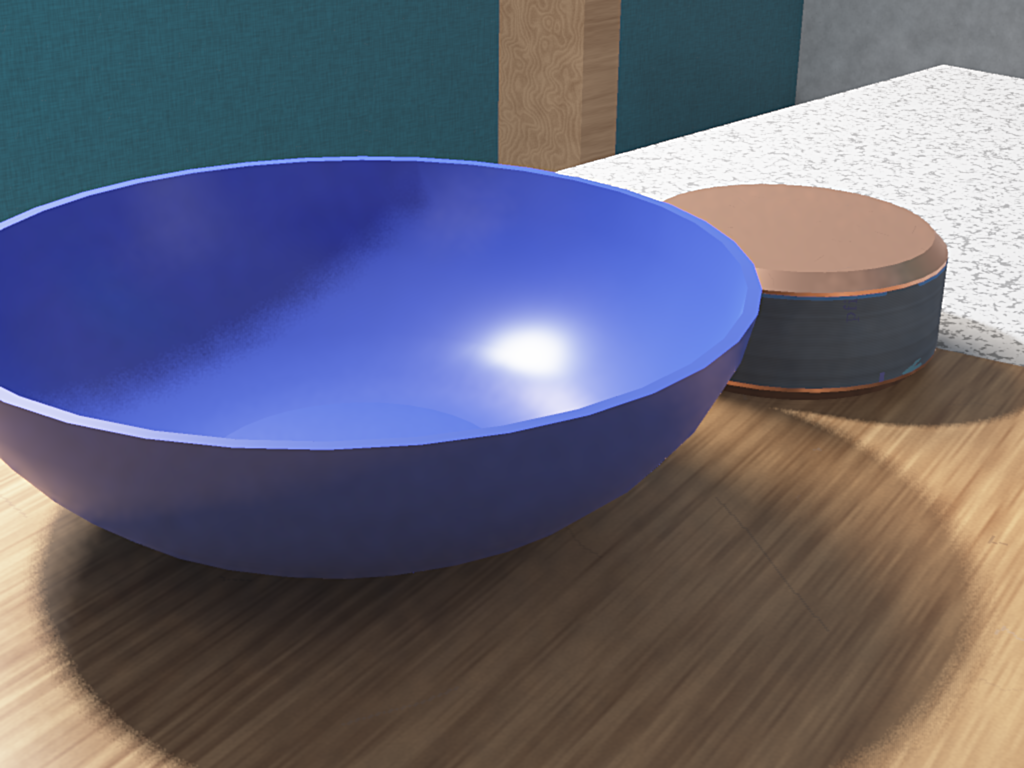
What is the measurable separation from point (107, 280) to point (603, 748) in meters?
0.186

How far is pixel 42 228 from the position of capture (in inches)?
14.43

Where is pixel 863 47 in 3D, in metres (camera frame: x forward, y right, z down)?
(4.212, 0.960, -0.919)

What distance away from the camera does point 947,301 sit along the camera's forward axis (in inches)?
18.39

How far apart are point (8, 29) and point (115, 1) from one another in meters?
0.216

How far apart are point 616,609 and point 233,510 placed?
8.4 cm

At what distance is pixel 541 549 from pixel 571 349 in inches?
2.85

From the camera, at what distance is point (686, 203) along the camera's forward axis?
1.429ft

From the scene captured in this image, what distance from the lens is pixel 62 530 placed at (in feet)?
1.090

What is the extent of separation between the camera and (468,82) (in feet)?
11.475

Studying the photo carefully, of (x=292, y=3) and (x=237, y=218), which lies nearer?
(x=237, y=218)

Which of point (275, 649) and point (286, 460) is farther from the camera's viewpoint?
point (275, 649)

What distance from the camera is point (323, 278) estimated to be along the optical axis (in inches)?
16.08

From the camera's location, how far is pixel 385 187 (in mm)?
412

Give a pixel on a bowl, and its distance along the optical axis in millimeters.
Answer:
(358, 354), 399 millimeters

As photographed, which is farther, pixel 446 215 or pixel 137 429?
pixel 446 215

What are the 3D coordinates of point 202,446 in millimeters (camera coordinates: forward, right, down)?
(254, -51, 10)

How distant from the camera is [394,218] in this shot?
41.2 cm
